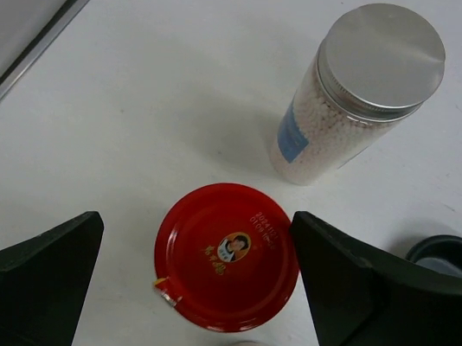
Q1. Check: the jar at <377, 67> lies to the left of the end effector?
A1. No

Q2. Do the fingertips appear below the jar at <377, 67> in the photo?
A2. Yes.

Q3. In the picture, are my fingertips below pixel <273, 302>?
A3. No.

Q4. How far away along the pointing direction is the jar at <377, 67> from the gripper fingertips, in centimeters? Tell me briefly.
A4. Around 5.7 cm forward.

